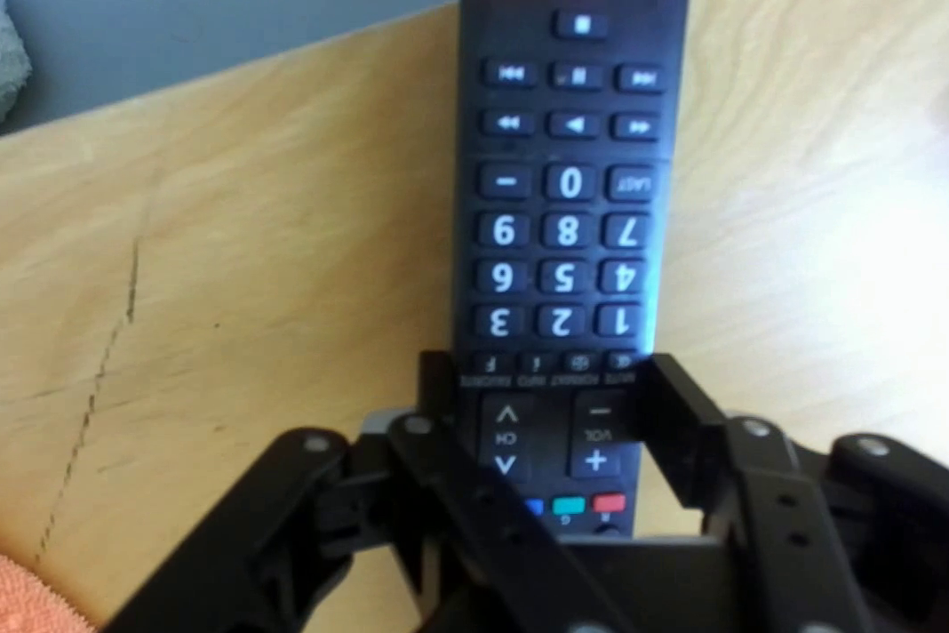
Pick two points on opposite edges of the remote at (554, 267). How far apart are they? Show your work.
True size: about 4.7 cm
Edge pixels: (455, 264), (658, 271)
Size in pixels = sqrt((658 - 455)^2 + (271 - 264)^2) = 203 px
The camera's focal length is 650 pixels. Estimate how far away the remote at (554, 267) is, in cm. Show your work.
Depth = focal length * true size / size in pixels = 650 * 4.7 / 203 = 15.0 cm
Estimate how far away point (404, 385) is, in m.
0.184
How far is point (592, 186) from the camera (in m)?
0.143
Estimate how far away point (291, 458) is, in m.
0.112
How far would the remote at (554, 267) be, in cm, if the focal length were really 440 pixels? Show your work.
Depth = focal length * true size / size in pixels = 440 * 4.7 / 203 = 10.2 cm
